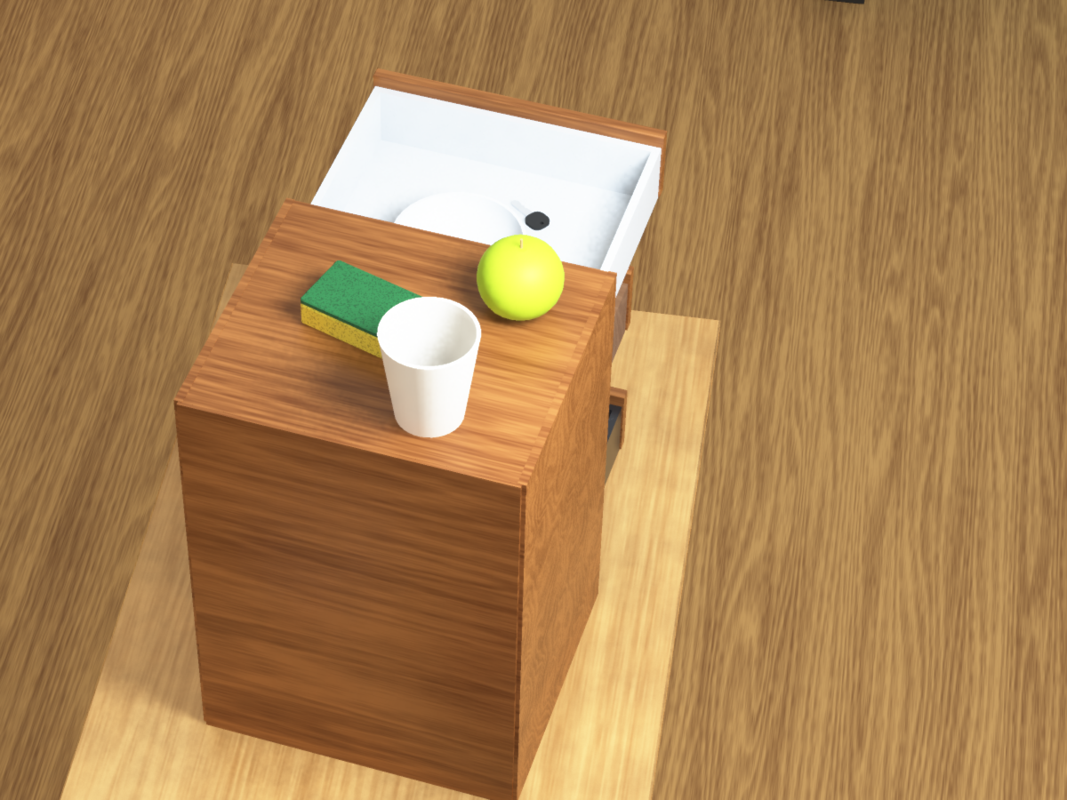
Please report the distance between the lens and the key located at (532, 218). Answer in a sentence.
The z-distance from the camera to the key located at (532, 218) is 2.88 m.
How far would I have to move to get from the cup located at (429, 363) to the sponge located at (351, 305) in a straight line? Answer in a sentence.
The actual distance between the cup located at (429, 363) and the sponge located at (351, 305) is close to 0.10 m.
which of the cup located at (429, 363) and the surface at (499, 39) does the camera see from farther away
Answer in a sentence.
Between the cup located at (429, 363) and the surface at (499, 39), the object deeper in the scene is the surface at (499, 39).
